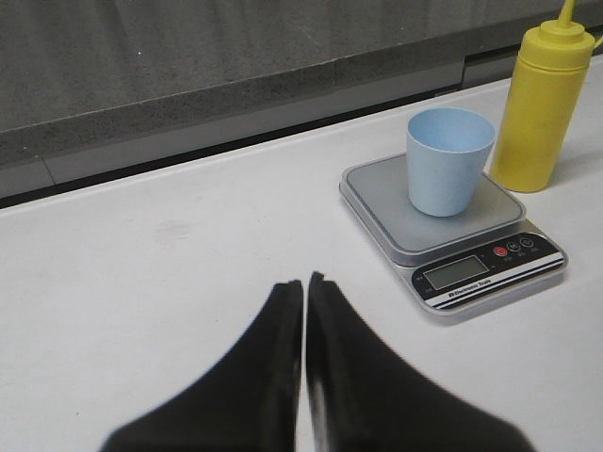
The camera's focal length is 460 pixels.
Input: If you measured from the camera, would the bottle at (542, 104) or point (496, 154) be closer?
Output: bottle at (542, 104)
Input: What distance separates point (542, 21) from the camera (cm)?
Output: 68.6
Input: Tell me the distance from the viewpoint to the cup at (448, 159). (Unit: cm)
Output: 38.7
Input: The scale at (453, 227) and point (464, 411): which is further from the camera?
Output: scale at (453, 227)
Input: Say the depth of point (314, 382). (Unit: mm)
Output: 102
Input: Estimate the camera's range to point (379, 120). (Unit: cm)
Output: 66.4
